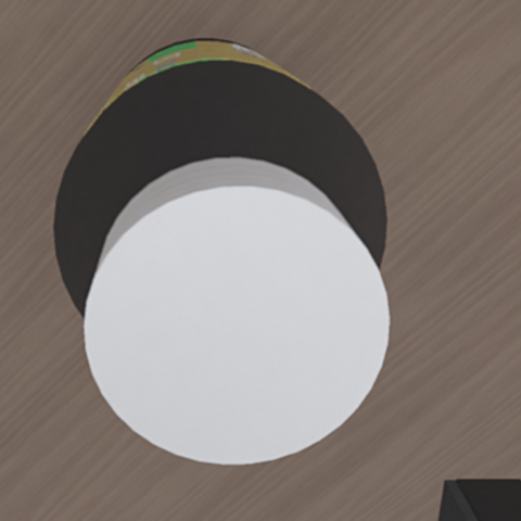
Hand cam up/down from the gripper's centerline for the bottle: up
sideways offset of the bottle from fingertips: 0.016 metres to the right
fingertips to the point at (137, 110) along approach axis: 0.009 metres
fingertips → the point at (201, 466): 0.101 metres
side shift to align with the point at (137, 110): 0.006 metres to the right
